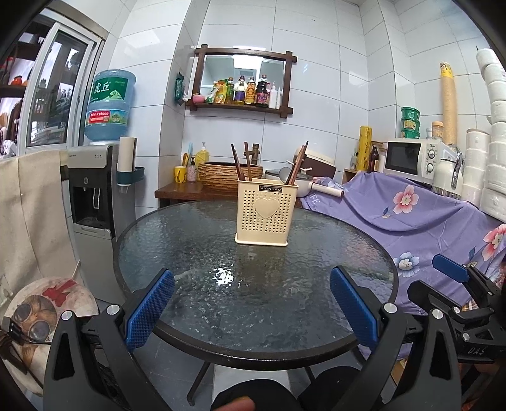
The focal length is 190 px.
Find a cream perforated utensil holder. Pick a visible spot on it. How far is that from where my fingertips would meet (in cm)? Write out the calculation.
Where the fingertips would meet: at (252, 263), depth ≈ 13.1 cm
Cream perforated utensil holder: at (266, 216), depth ≈ 45.7 cm
Ahead = object depth − fingertip depth = 45.7 − 13.1 = 32.6 cm
Right of the fingertips ≈ 3.2 cm
Down from the fingertips ≈ -2.6 cm
Straight-line distance = √(ahead² + right² + down²) = √(32.6² + 3.2² + (-2.6)²) = 32.9 cm
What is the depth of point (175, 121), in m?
1.099
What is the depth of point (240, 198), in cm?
44.1
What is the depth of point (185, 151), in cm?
132.6
